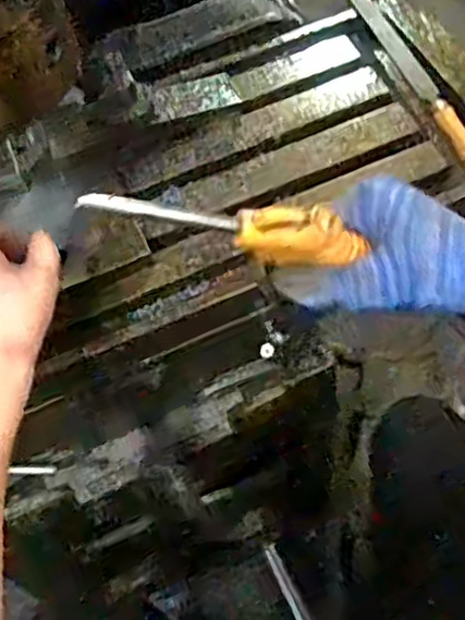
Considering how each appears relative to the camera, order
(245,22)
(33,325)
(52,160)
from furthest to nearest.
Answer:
(245,22) > (52,160) > (33,325)

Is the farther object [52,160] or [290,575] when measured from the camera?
[290,575]

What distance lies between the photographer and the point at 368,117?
60.2 centimetres

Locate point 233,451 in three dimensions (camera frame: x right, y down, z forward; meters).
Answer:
(0.001, 0.129, 0.694)

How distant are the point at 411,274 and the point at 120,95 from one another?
30.3 centimetres

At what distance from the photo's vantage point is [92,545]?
661mm

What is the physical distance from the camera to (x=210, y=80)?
1.967 feet

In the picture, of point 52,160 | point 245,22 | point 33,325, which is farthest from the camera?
point 245,22

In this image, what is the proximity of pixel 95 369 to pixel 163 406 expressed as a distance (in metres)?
0.072

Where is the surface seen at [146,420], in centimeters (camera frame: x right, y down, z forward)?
(-7.9, 9.8, 67.9)

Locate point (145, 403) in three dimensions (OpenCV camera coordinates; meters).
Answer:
(-0.080, 0.083, 0.679)

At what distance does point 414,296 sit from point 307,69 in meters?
0.366

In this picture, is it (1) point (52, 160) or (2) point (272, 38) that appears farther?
(2) point (272, 38)

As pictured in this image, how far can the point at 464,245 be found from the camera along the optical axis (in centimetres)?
36.5

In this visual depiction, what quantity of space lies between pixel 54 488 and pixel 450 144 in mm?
464

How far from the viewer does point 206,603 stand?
2.178ft

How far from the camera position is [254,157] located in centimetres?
61.2

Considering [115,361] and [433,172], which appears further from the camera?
[115,361]

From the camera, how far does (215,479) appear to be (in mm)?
686

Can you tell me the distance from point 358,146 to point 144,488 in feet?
1.187

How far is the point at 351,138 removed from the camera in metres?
0.602

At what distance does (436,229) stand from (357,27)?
391 millimetres

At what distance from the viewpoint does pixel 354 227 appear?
375mm
